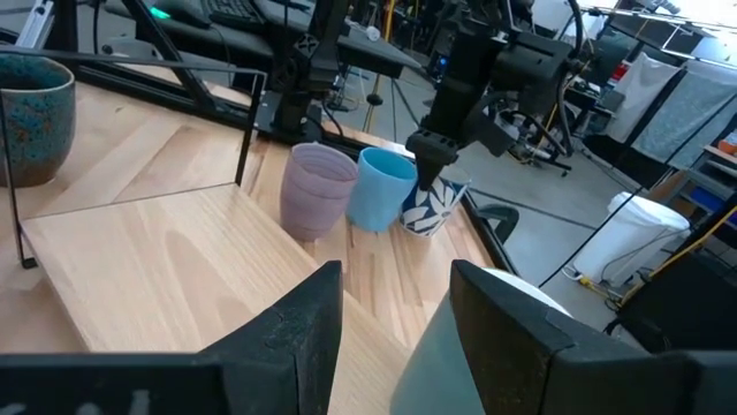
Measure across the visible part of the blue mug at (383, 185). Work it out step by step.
True span: about 12.3 cm
Endpoints: (373, 230), (391, 152)
Span in the image = sqrt((391 - 373)^2 + (230 - 152)^2) = 80 px
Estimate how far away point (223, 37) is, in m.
0.90
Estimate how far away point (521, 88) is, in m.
0.39
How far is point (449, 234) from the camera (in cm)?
63.3
